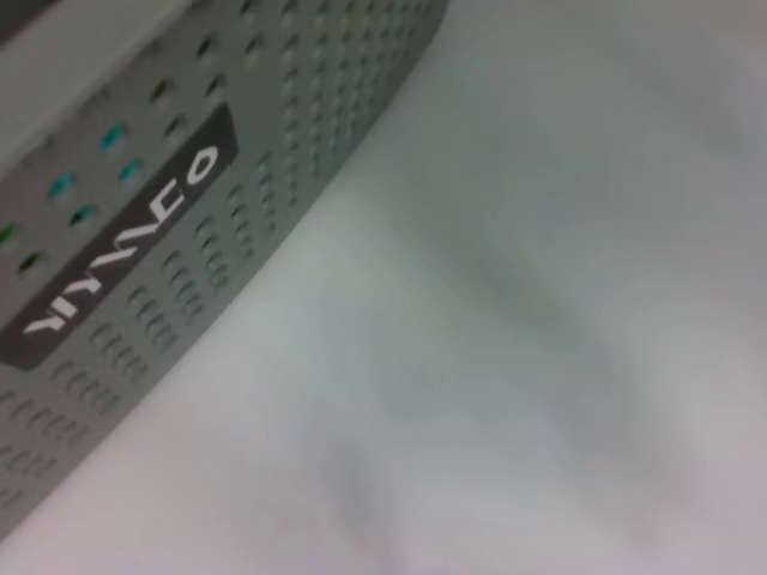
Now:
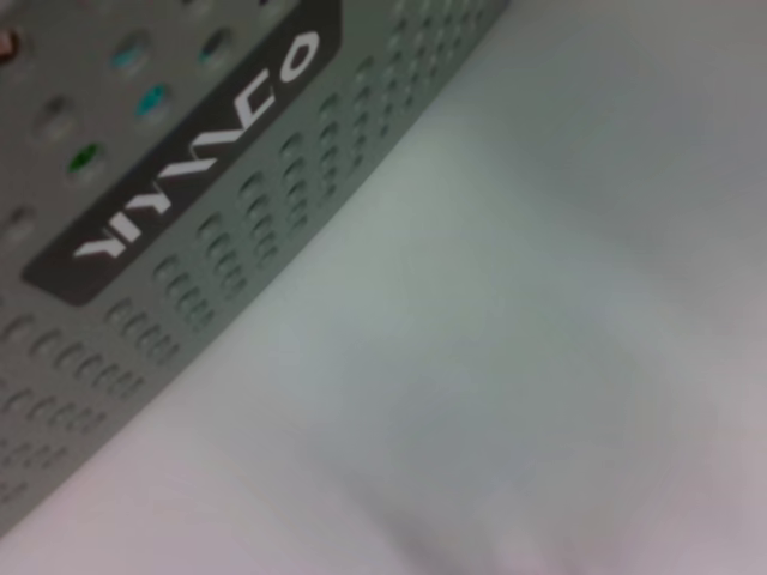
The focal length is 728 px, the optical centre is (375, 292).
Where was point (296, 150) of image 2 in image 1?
[210, 229]
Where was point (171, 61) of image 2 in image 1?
[95, 187]
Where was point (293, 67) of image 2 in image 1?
[197, 173]
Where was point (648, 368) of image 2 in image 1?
[536, 392]
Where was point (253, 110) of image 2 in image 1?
[166, 208]
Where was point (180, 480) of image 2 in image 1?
[125, 516]
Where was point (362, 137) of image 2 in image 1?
[272, 209]
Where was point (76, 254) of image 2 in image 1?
[25, 331]
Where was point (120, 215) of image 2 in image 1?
[59, 298]
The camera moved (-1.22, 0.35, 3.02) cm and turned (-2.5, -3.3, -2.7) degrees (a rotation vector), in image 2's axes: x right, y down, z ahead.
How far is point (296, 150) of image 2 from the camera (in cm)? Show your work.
In image 1: (210, 229)
Lens distortion: small
Without the rotation = (210, 229) rotated by (2.5, 3.3, 2.7) degrees = (257, 191)
Disparity in y = 191 - 150 = 41 px
Pixels from centre = 191 - 292 = -101 px
Depth = (focal length × move down - pixels from centre × move ahead) / disparity = (728 × 0.35 - (-101) × 3.02) / 41 = (254.8 - (-305.02)) / 41 = 559.82 / 41 = 13.7 cm
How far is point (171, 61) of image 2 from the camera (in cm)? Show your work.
In image 1: (95, 187)
Lens distortion: small
Without the rotation = (95, 187) rotated by (2.5, 3.3, 2.7) degrees = (146, 145)
Disparity in y = 145 - 61 = 84 px
Pixels from centre = 145 - 292 = -147 px
Depth = (focal length × move down - pixels from centre × move ahead) / disparity = (728 × 0.35 - (-147) × 3.02) / 84 = (254.8 - (-443.94)) / 84 = 698.74 / 84 = 8.3 cm
